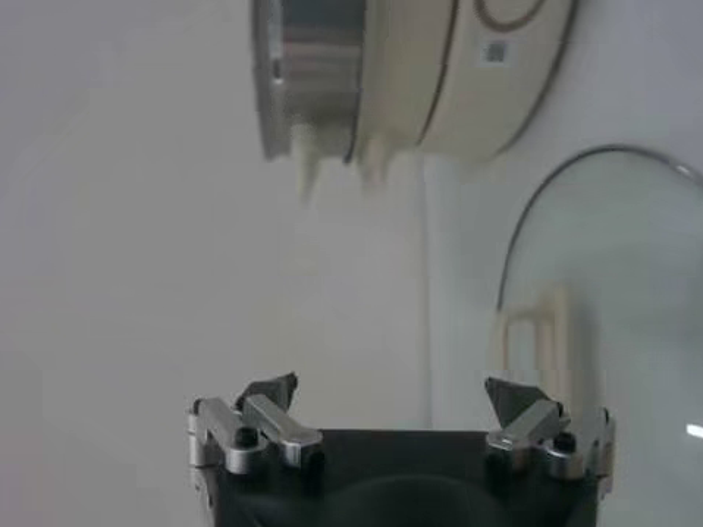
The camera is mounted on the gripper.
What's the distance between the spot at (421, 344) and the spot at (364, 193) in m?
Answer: 0.237 metres.
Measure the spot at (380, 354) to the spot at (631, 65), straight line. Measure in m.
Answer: 0.504 metres.
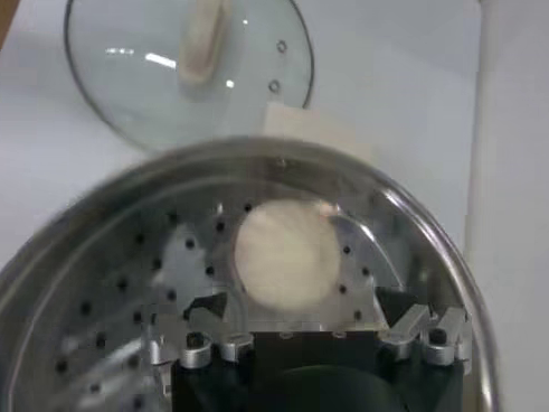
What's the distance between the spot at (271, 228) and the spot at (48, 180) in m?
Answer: 0.262 metres.
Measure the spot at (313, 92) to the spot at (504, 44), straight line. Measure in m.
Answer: 0.316 metres.
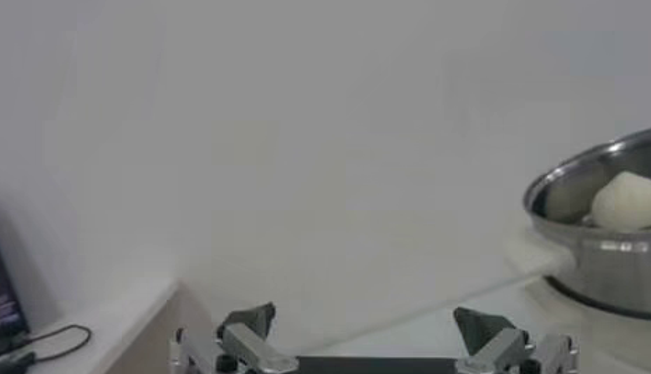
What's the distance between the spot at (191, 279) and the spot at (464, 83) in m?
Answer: 0.534 metres.
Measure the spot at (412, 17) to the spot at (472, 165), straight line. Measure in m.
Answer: 0.239 metres.
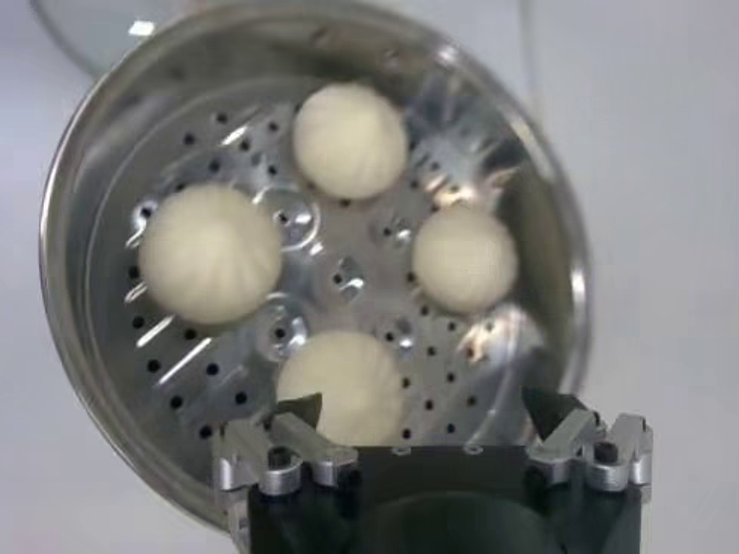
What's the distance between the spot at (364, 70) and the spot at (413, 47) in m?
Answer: 0.037 metres.
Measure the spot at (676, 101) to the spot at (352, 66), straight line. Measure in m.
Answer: 0.334 metres.
